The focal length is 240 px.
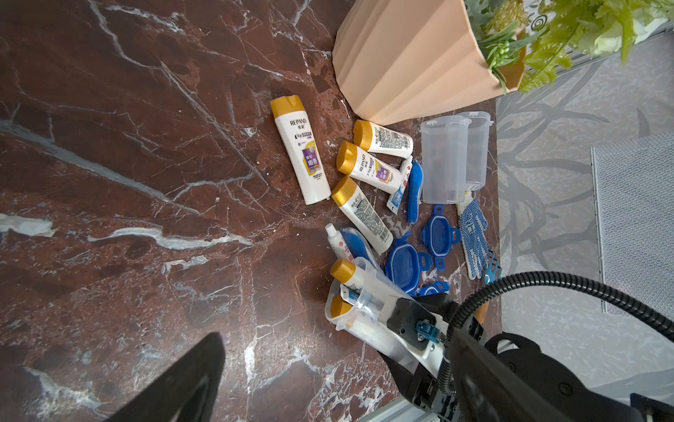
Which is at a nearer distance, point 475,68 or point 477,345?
point 477,345

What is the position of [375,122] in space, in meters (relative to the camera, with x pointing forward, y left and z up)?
(0.367, -0.062, 0.128)

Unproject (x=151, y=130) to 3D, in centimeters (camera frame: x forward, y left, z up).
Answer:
(21.1, 16.5, 6.6)

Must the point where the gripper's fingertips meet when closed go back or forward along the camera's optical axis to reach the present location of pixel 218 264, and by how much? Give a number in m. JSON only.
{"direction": "forward", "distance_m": 0.143}

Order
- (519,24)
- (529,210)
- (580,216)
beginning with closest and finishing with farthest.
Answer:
(519,24) → (580,216) → (529,210)

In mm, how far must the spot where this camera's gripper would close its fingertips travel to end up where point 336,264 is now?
174

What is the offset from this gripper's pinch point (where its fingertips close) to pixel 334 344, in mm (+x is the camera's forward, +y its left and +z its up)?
(223, 1, -118)

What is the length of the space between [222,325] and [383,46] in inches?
12.69

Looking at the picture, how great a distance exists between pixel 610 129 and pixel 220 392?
0.96m

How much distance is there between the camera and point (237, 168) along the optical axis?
0.834ft

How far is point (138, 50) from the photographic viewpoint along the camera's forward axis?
20.9 centimetres

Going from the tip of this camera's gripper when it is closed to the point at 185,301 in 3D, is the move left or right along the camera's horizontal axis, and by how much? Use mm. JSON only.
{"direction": "left", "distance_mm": 139}

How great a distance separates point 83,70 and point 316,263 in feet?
0.89

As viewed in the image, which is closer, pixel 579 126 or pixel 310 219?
pixel 310 219

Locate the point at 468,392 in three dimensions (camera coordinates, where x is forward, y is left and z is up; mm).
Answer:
(83, -47, -60)

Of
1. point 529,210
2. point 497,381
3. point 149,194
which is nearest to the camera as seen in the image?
point 497,381

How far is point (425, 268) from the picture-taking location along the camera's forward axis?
449 mm

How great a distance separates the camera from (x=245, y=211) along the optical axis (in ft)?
0.84

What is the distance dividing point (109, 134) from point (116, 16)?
9.7 centimetres

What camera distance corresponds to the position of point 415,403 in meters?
0.24

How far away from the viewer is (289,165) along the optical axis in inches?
11.52

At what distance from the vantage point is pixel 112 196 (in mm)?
193

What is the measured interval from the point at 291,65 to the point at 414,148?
273 millimetres

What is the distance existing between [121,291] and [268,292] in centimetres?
12.7

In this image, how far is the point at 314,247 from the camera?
0.31 m

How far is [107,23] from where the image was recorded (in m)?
0.20
